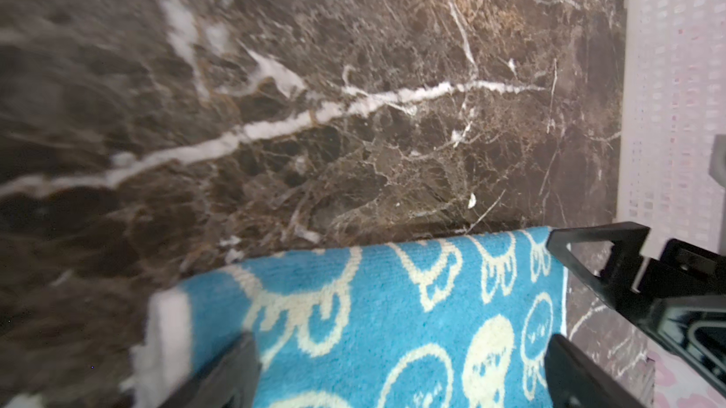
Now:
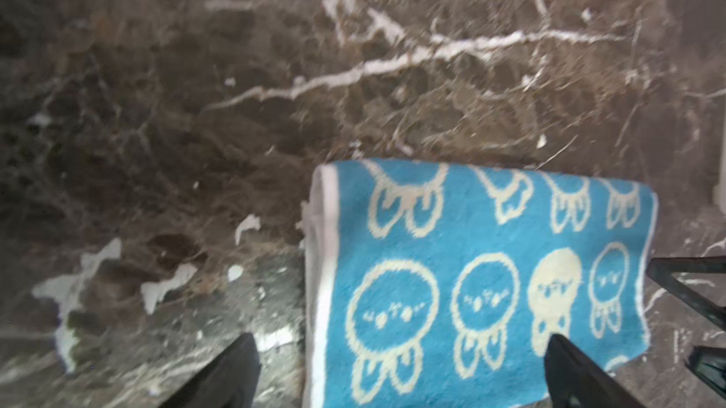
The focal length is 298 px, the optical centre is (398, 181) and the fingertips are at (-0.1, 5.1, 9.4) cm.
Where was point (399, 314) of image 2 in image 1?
out of view
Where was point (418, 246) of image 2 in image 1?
[319, 369]
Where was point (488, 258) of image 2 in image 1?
[415, 355]
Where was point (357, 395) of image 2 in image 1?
out of view
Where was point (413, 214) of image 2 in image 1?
[309, 329]
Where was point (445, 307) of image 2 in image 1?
out of view
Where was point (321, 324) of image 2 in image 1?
out of view
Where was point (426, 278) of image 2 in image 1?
out of view
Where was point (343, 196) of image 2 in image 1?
[198, 330]
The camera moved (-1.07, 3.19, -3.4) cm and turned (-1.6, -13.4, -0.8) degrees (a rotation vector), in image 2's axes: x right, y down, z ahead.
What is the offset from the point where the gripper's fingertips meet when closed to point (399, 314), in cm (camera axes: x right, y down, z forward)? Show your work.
Match in image 1: out of view, so can't triangulate
Depth ≈ 14.7 cm
Right of the camera ≈ 0.1 cm
Down from the camera ≈ 6.1 cm
Offset = (right, down, depth) - fingertips = (0.1, 6.1, 14.7) - (-0.1, 5.1, 9.4) = (0.2, 1.0, 5.3) cm
Between the fingers? no
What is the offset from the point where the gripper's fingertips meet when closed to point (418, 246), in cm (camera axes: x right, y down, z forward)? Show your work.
Match in image 1: (319, 369)
Lens distortion: small
Without the rotation = (319, 369) rotated by (1.6, 13.4, 0.8) degrees = (389, 351)
Parallax in y = 351 - 246 = 105 px
Pixels from centre = 351 - 181 = 170 px
Depth = (focal length · move down - pixels from centre · move ahead) / parallax = (298 · 3.19 - 170 · (-3.4)) / 105 = (950.62 - (-578)) / 105 = 1528.62 / 105 = 14.6 cm
Right of the camera ≈ 0.9 cm
Down from the camera ≈ 3.0 cm
Offset = (right, down, depth) - fingertips = (0.9, 3.0, 14.6) - (-0.1, 5.1, 9.4) = (1.0, -2.1, 5.2) cm
Between the fingers? no
